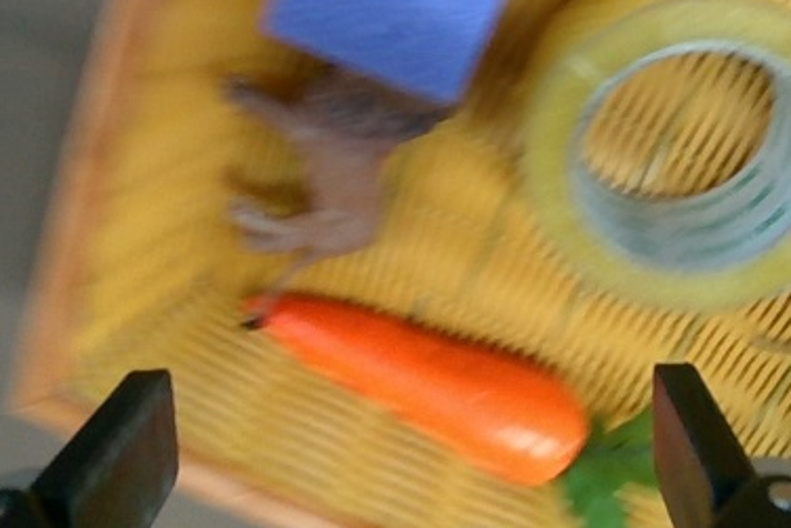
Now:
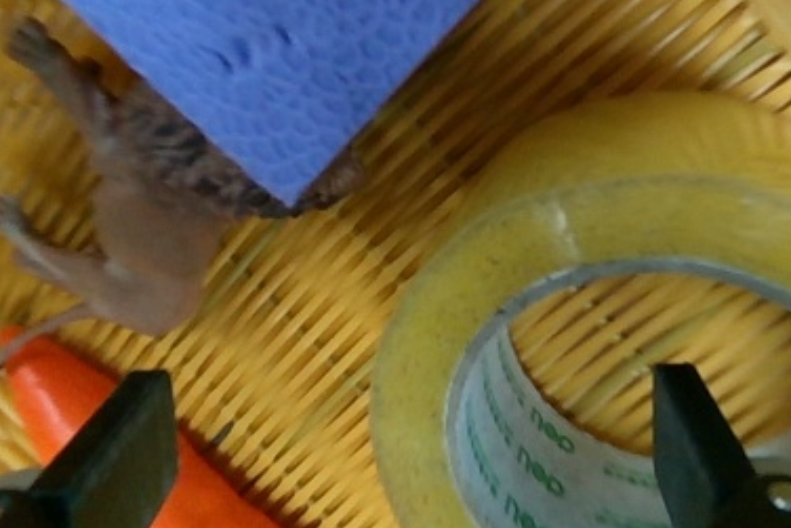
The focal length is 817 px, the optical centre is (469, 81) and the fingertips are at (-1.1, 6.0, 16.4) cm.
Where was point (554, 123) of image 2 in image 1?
[560, 16]
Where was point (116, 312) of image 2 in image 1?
[338, 240]
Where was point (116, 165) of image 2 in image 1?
[314, 142]
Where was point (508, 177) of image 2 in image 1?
[545, 57]
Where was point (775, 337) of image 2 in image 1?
[735, 92]
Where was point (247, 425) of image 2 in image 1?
[428, 295]
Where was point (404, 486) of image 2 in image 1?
[564, 245]
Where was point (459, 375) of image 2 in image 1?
[569, 166]
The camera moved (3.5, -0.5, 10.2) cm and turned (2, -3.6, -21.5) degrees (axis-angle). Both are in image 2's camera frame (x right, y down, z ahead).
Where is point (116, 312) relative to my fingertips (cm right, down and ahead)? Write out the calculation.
Same point in image 1: (338, 240)
Lens distortion: small
Corrected for the turn = (338, 240) rotated by (-2, 3.6, 21.5) degrees = (334, 218)
Parallax in x = 334 - 116 = 218 px
Pixels from centre = 334 - 469 = -135 px
Depth = (focal length * move right - pixels from centre * move ahead) / parallax = (817 * 3.5 - (-135) * 10.2) / 218 = (2859.5 - (-1377)) / 218 = 4236.5 / 218 = 19.4 cm
Right of the camera = (x - centre x) * depth / focal length = (116 - 469) * 19.4 / 817 = -8.4 cm
Down from the camera = (y - centre y) * depth / focal length = (312 - 81) * 19.4 / 817 = 5.5 cm
Offset = (right, down, depth) - fingertips = (-8.4, 5.5, 19.4) - (-1.1, 6.0, 16.4) = (-7.3, -0.5, 3.0) cm
Between the fingers? no
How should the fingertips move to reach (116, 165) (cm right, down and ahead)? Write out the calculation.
Same point in image 1: (314, 142)
Lens distortion: small
Corrected for the turn = (314, 142) rotated by (-2, 3.6, 21.5) degrees = (349, 118)
Parallax in x = 349 - 116 = 233 px
Pixels from centre = 349 - 469 = -120 px
Depth = (focal length * move right - pixels from centre * move ahead) / parallax = (817 * 3.5 - (-120) * 10.2) / 233 = (2859.5 - (-1224)) / 233 = 4083.5 / 233 = 17.5 cm
Right of the camera = (x - centre x) * depth / focal length = (116 - 469) * 17.5 / 817 = -7.6 cm
Down from the camera = (y - centre y) * depth / focal length = (165 - 81) * 17.5 / 817 = 1.8 cm
Offset = (right, down, depth) - fingertips = (-7.6, 1.8, 17.5) - (-1.1, 6.0, 16.4) = (-6.5, -4.2, 1.1) cm
Between the fingers? no
